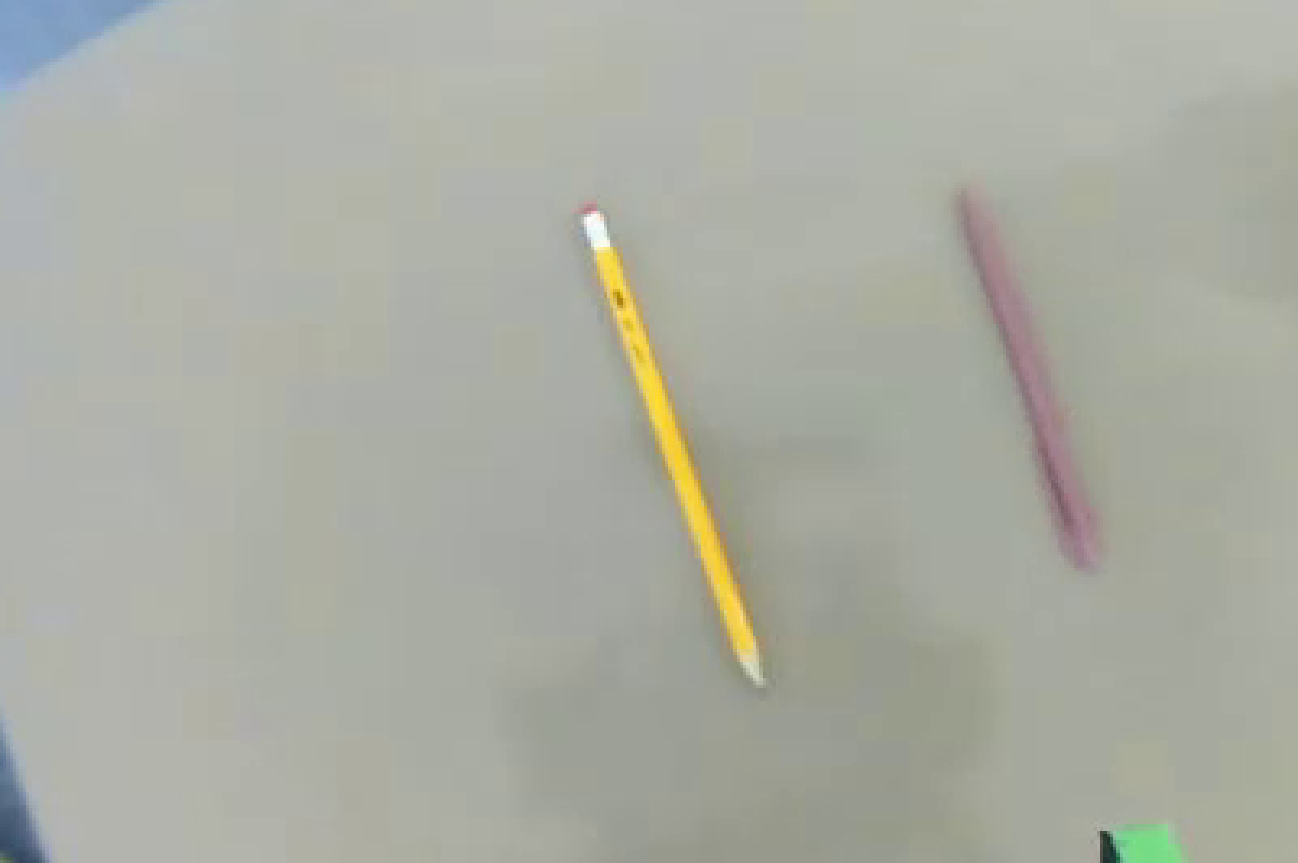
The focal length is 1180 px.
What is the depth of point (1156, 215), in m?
0.416
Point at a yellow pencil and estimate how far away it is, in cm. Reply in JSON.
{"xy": [647, 377], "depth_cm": 41.4}
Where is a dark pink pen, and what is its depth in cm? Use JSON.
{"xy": [1030, 368], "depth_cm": 41.4}
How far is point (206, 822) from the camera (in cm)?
42.2
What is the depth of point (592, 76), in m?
0.422
